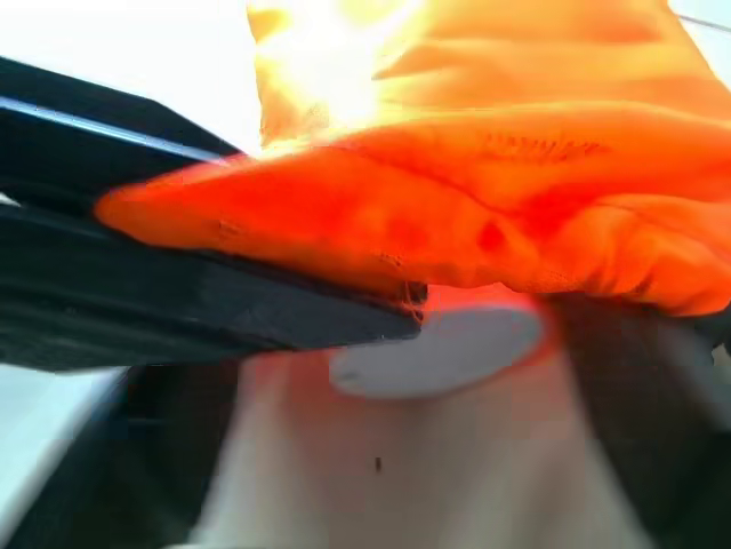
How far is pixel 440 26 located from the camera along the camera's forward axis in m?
0.090

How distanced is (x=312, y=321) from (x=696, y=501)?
0.055 metres

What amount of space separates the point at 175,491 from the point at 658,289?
2.90 inches

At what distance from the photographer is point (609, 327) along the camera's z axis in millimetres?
66

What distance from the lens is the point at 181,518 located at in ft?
0.208

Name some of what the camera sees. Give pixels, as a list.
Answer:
- white tube (440,348)

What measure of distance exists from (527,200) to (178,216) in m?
0.044

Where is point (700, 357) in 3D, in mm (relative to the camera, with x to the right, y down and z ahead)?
(46, 11, 61)

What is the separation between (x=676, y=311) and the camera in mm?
65

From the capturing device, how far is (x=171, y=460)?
0.062m

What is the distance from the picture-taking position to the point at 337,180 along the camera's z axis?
5.2cm

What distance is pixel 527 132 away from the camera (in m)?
0.055

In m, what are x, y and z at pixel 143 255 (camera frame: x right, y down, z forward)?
(-0.023, -0.002, 0.049)

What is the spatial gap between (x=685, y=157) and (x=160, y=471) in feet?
0.282

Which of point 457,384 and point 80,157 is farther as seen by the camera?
point 457,384

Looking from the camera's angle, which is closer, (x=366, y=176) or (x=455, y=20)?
(x=366, y=176)

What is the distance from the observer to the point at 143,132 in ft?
0.162
